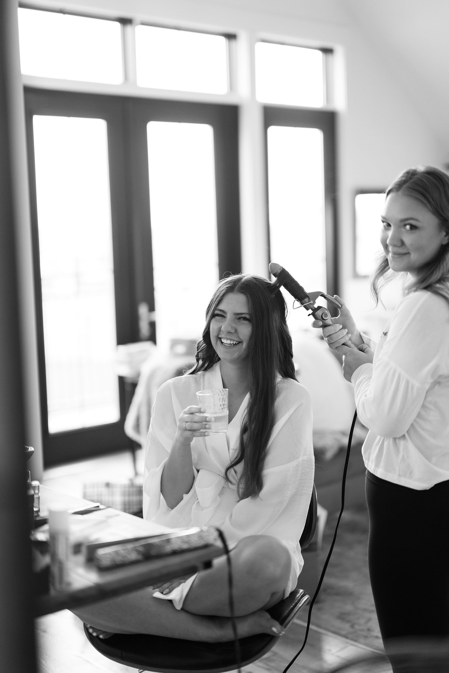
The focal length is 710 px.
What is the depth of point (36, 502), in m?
1.515
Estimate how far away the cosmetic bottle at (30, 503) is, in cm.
127.7
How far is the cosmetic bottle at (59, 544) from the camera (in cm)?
113.3
